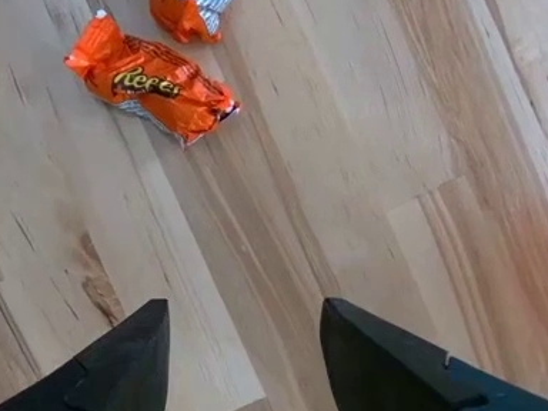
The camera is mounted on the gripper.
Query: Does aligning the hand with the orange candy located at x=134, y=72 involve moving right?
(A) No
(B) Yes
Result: (A)
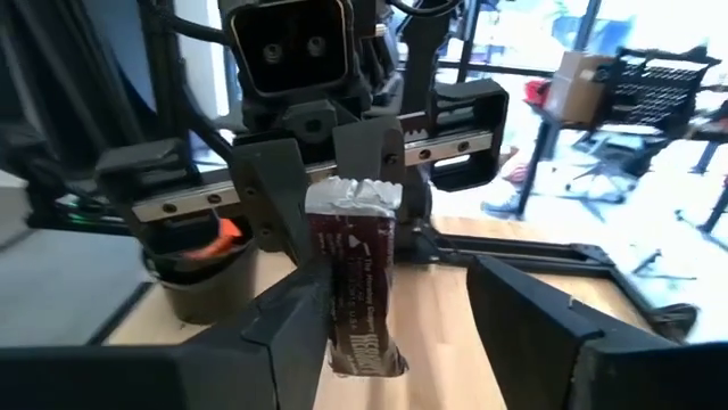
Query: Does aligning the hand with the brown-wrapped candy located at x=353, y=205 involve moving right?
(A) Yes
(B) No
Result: (B)
